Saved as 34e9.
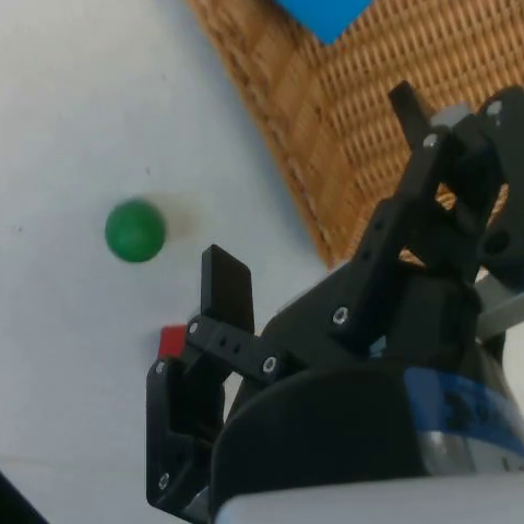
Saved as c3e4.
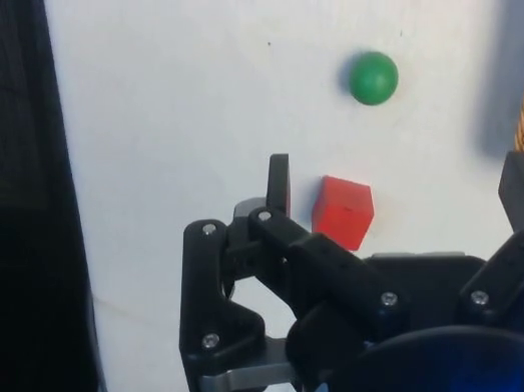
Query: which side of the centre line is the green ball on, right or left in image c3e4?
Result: right
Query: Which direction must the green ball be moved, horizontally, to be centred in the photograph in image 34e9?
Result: right
